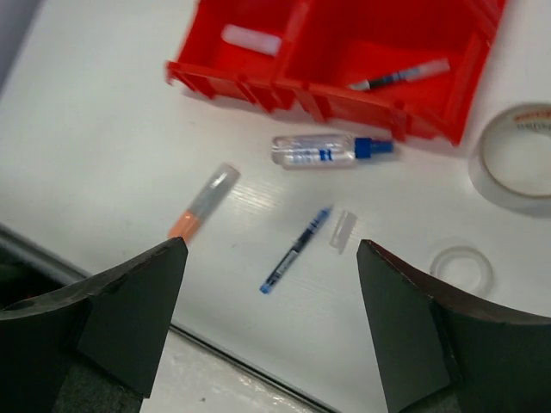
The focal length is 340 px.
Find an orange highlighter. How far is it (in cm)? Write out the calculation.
Position in the image: (225, 178)
Endpoints: (195, 198), (212, 211)
Apparent size = sqrt((212 - 195)^2 + (211 - 198)^2) = 21 px
Actual size ≈ 2.6 cm
Depth = focal length * actual size / apparent size = 340 * 2.6 / 21 = 42.1 cm
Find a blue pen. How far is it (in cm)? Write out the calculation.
Position in the image: (301, 243)
Endpoints: (262, 292), (330, 206)
Apparent size = sqrt((330 - 262)^2 + (292 - 206)^2) = 110 px
Actual size ≈ 11.8 cm
Depth = focal length * actual size / apparent size = 340 * 11.8 / 110 = 36.5 cm
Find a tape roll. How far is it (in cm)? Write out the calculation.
Position in the image: (510, 163)
Endpoints: (510, 109), (510, 208)
Apparent size = 208 - 109 = 99 px
Actual size ≈ 8.7 cm
Depth = focal length * actual size / apparent size = 340 * 8.7 / 99 = 29.9 cm
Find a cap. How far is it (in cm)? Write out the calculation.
Position in the image: (366, 146)
Endpoints: (355, 148), (393, 148)
Apparent size = 393 - 355 = 38 px
Actual size ≈ 3.8 cm
Depth = focal length * actual size / apparent size = 340 * 3.8 / 38 = 34.0 cm
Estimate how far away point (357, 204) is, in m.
0.358
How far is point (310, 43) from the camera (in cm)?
35.3
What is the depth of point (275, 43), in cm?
41.3
